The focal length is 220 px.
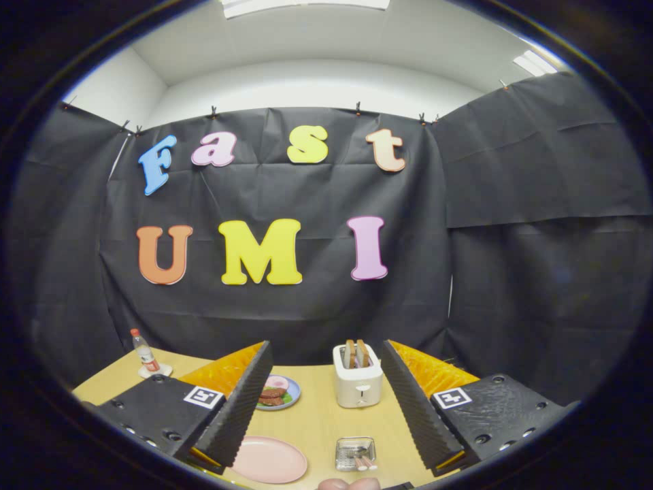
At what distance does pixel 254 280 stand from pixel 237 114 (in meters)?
0.981

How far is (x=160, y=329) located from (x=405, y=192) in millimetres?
1373

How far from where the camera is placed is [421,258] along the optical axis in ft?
3.024

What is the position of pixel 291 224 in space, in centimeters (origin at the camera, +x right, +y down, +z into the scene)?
(-14.4, -9.5, 89.2)

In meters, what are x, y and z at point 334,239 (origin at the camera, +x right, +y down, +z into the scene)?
(0.032, -0.024, 0.906)

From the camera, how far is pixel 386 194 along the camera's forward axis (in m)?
0.946

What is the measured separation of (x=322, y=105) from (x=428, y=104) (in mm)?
715

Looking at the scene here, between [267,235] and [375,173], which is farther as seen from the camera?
[375,173]

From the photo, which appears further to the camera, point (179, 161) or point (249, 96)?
point (249, 96)

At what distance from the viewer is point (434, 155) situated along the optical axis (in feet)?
3.143

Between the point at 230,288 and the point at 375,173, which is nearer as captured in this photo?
the point at 230,288

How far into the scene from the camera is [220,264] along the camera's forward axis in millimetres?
829

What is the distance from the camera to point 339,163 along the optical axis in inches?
37.34

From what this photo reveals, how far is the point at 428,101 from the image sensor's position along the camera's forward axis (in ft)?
3.385

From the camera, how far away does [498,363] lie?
21.52 inches

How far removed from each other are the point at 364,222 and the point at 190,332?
3.170ft

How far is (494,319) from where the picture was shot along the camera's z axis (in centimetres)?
64.3

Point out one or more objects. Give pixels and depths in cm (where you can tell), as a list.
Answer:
- red cap (135, 333)
- white toaster (358, 384): 43.5 cm
- wooden table (318, 425)
- pink plate (269, 460)
- wire cutlery holder (356, 453)
